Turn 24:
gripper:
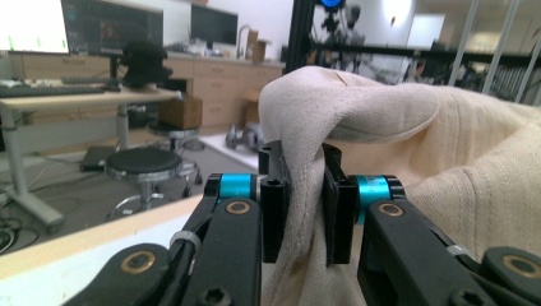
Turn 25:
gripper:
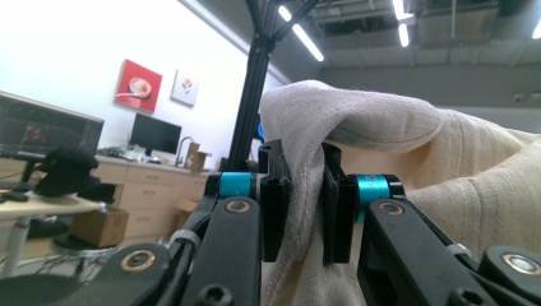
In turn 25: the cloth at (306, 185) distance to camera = 9 cm.
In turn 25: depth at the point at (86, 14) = 268 cm.
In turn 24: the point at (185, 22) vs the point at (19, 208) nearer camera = The point at (19, 208).
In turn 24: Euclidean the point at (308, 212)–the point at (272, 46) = 398 cm.
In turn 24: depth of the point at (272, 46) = 378 cm.
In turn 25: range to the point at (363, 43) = 449 cm.
